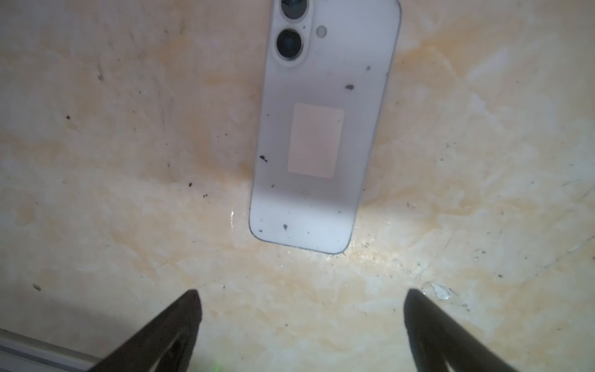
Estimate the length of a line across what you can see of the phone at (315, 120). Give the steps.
Actual size ≈ 7.2 cm
Edges: (260, 114), (375, 128)
Size in the image = √((375 - 260)² + (128 - 114)²) = 116 px
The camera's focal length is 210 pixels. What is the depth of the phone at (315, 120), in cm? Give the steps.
Distance = focal length × actual size / size in the image = 210 × 7.2 / 116 = 13.0 cm
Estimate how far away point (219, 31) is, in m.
0.125
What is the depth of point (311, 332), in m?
0.171
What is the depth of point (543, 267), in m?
0.145
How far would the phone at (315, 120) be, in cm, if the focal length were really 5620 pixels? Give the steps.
Distance = focal length × actual size / size in the image = 5620 × 7.2 / 116 = 348.8 cm
